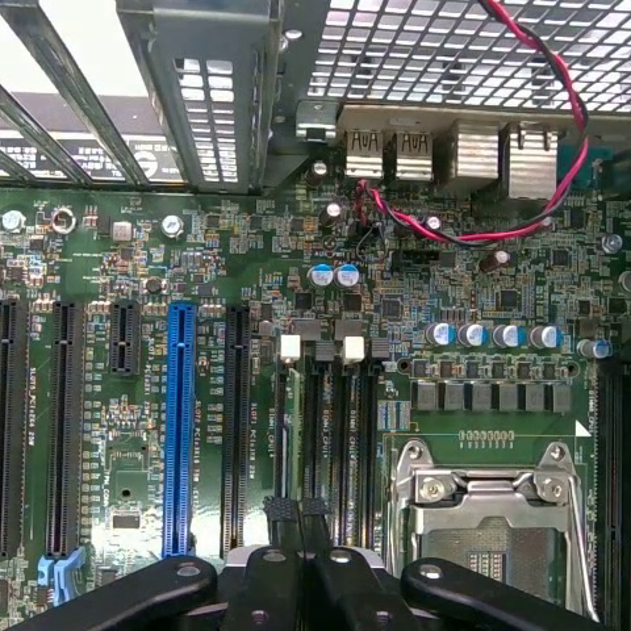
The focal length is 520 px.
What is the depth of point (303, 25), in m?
0.121
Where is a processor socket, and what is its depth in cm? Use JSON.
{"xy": [506, 525], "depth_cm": 19.4}
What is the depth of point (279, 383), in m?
0.194
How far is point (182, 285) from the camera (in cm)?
19.5
